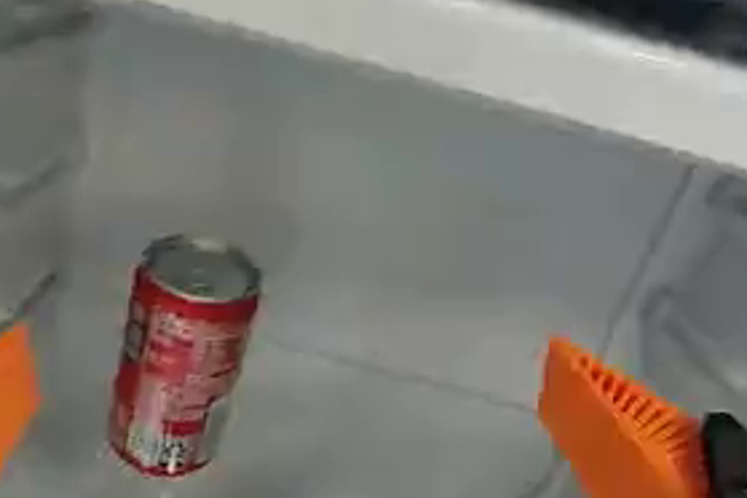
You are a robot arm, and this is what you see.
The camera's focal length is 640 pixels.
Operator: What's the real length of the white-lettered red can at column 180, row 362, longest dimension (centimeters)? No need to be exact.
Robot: about 11 cm
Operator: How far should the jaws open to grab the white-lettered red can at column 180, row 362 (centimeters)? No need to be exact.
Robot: about 5 cm
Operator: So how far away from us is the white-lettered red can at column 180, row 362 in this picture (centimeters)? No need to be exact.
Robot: about 28 cm
